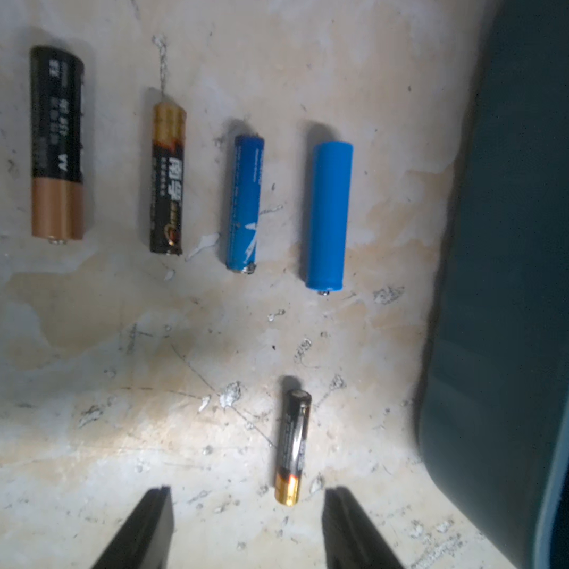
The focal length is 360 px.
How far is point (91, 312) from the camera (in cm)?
12.1
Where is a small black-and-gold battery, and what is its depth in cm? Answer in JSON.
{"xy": [292, 443], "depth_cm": 14.0}
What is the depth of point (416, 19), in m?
0.136
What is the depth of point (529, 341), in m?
0.106
